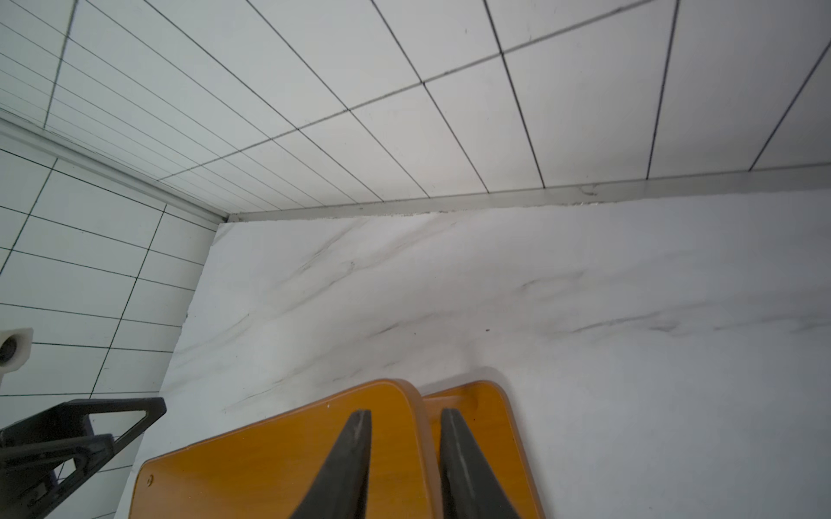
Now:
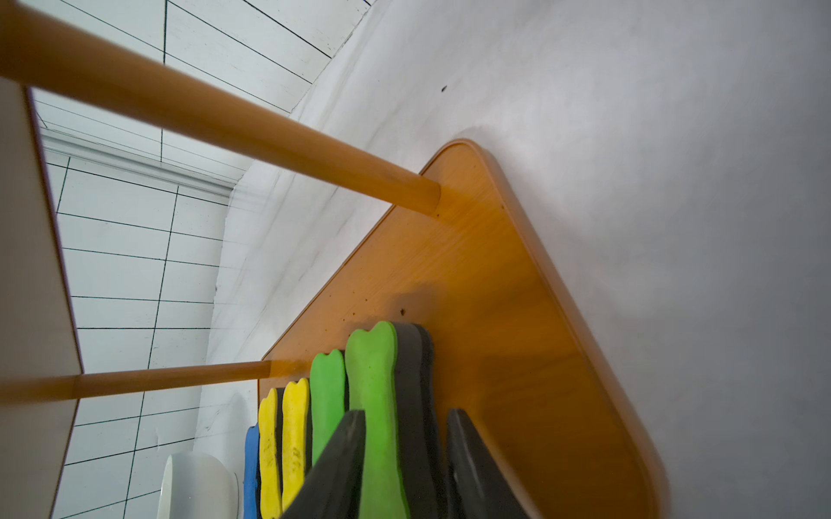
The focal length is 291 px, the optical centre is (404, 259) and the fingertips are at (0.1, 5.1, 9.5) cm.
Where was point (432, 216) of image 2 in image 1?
[470, 418]
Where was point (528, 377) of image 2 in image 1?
out of view
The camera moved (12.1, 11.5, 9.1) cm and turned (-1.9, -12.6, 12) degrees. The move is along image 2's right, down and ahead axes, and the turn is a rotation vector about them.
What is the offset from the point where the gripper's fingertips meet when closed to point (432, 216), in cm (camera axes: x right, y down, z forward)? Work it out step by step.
Match in image 1: (470, 418)
Lens distortion: small, but non-square pixels can throw off triangulation
Depth: about 13.8 cm
Right of the camera = (x - centre x) * depth / focal length = (432 - 404) * 13.8 / 291 = 1.3 cm
Down from the camera = (y - centre y) * depth / focal length = (216 - 259) * 13.8 / 291 = -2.0 cm
Offset = (right, down, depth) - fingertips = (1.3, -2.0, 13.8) - (0.1, 5.1, 9.5) = (1.2, -7.1, 4.3) cm
Between the fingers? no
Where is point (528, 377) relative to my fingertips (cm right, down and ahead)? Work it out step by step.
Match in image 1: out of view, so can't triangulate
Depth: about 9.3 cm
Right of the camera: about 4.0 cm
Down from the camera: about 3.5 cm
Offset = (right, down, depth) - fingertips = (4.0, 3.5, 9.3) - (0.1, 5.1, 9.5) = (3.9, -1.6, -0.2) cm
Between the fingers? maybe
